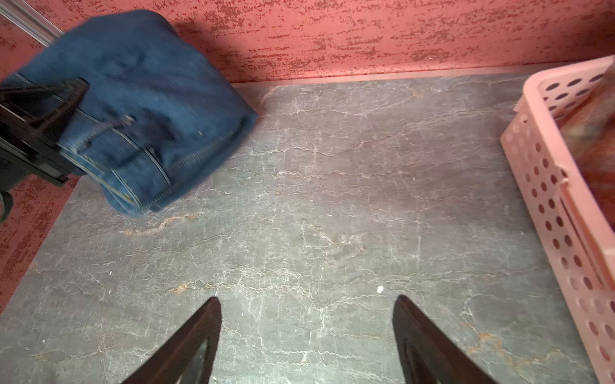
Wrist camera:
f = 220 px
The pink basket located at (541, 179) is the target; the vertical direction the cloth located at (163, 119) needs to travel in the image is down.
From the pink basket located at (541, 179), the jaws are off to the left as seen in the photo.
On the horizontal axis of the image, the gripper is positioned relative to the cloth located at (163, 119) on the right.
